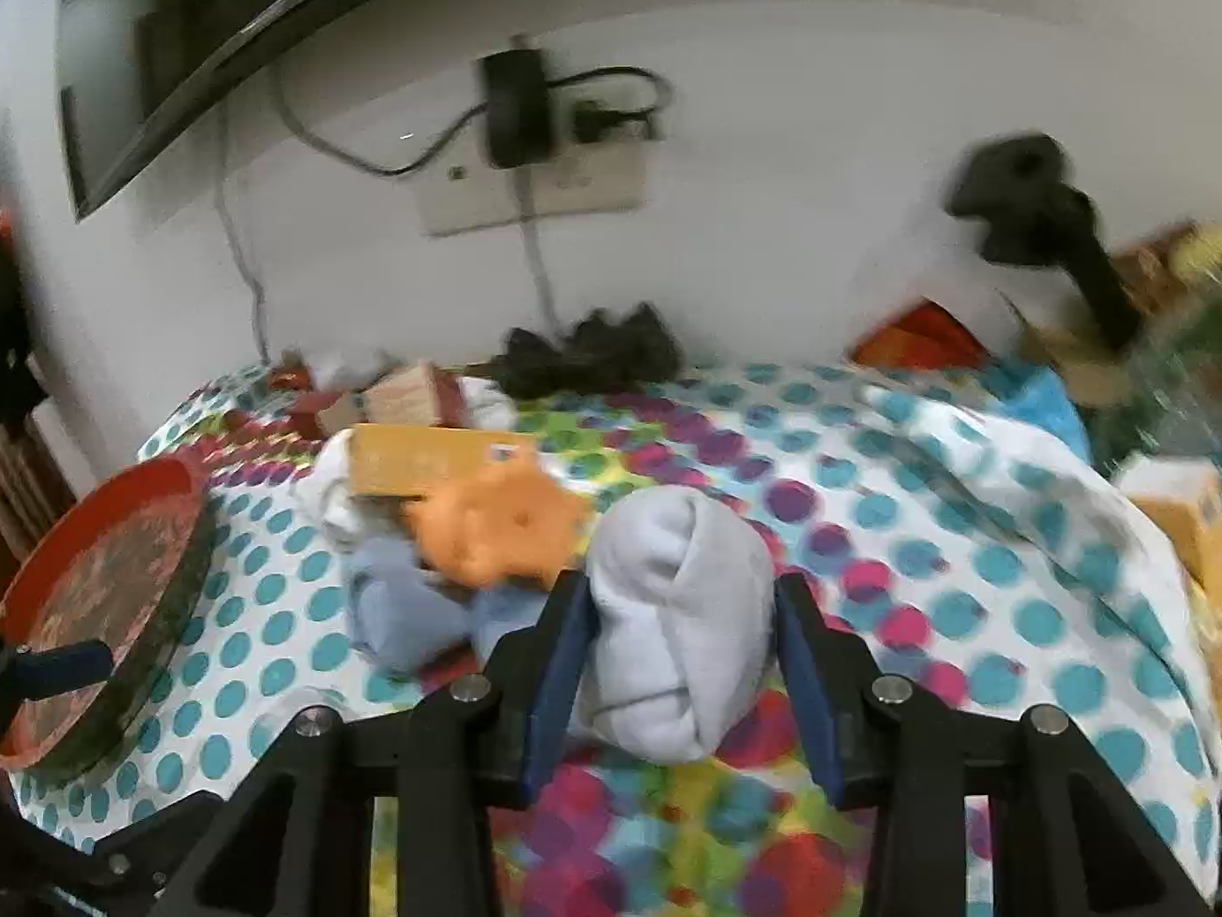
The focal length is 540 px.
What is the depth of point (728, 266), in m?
0.339
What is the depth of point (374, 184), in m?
0.340
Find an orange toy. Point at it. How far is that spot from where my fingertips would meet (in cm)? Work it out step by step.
Where the fingertips would meet: pixel (683, 588), depth ≈ 12.9 cm
Orange toy: pixel (500, 524), depth ≈ 17.1 cm
Ahead = object depth - fingertip depth = 17.1 - 12.9 = 4.2 cm
Right of the fingertips ≈ -6.0 cm
Down from the fingertips ≈ -0.8 cm
Distance = √(ahead² + right² + down²) = √(4.2² + (-6.0)² + (-0.8)²) = 7.4 cm
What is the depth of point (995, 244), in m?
0.261
